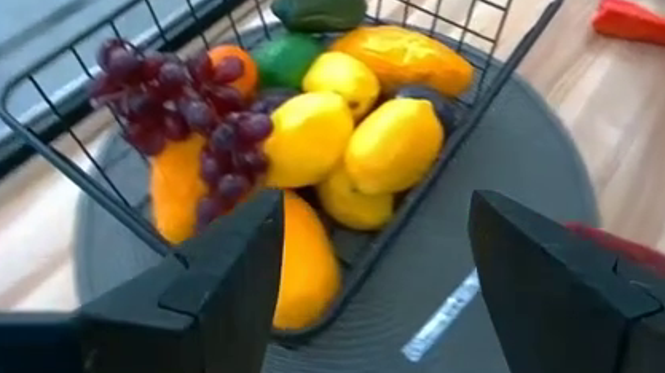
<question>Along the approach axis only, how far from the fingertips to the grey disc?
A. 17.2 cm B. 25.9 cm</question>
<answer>B</answer>
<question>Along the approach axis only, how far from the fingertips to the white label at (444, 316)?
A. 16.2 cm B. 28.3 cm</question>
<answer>A</answer>
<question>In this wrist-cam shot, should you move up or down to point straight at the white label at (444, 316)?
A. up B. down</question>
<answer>B</answer>
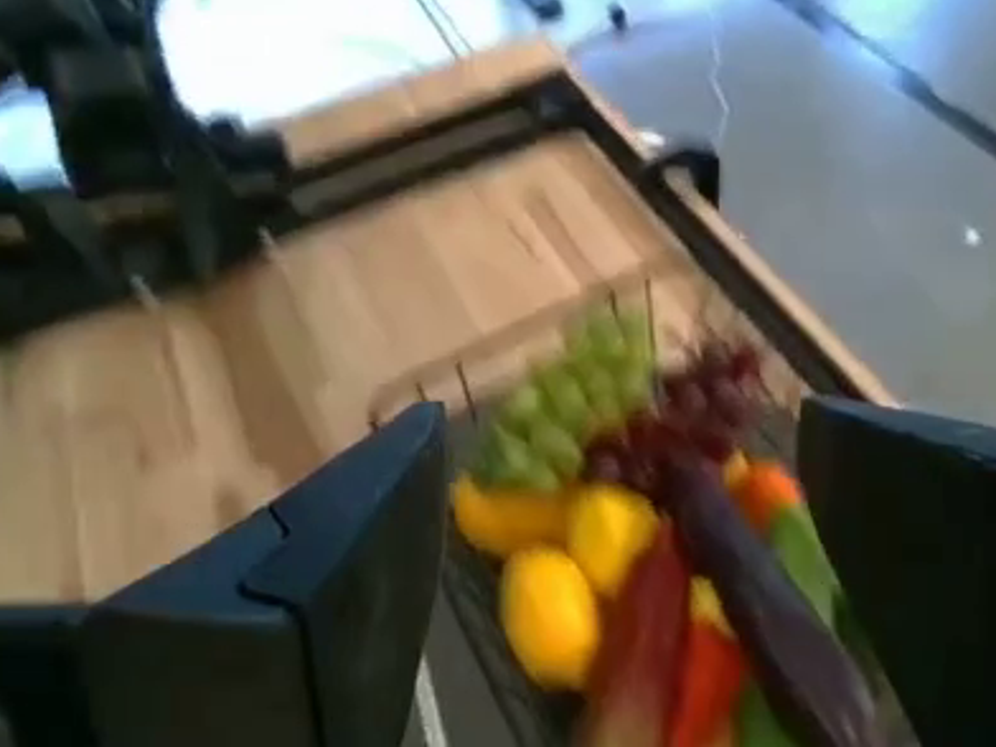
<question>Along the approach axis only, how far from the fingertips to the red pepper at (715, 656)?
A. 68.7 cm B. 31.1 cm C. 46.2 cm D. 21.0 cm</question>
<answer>D</answer>
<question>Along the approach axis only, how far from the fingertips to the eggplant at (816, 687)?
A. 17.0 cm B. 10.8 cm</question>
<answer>A</answer>
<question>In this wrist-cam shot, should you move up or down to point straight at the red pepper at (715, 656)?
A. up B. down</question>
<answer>B</answer>
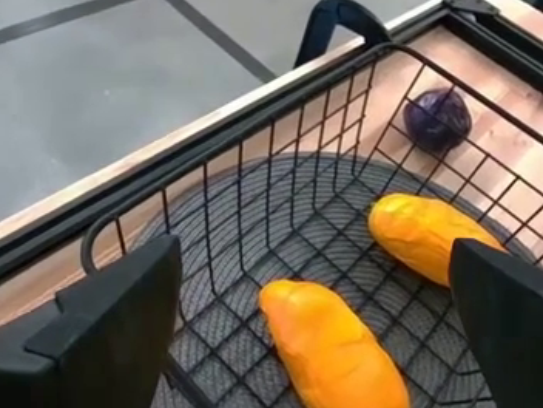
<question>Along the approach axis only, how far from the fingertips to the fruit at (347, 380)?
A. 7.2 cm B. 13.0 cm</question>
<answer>B</answer>
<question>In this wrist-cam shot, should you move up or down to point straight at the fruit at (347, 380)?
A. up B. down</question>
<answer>B</answer>
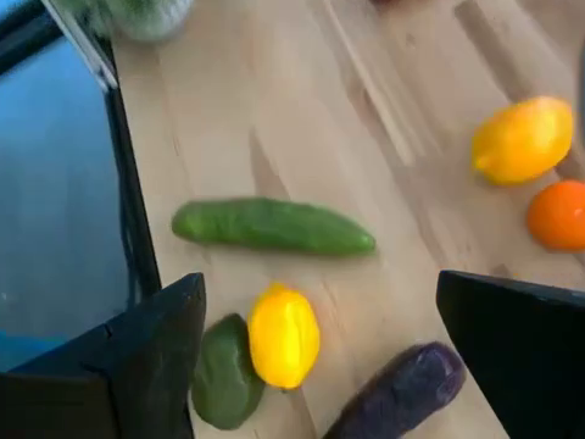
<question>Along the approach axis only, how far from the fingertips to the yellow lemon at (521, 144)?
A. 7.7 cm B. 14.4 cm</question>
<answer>B</answer>
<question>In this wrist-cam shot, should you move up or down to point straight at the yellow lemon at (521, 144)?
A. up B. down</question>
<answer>A</answer>
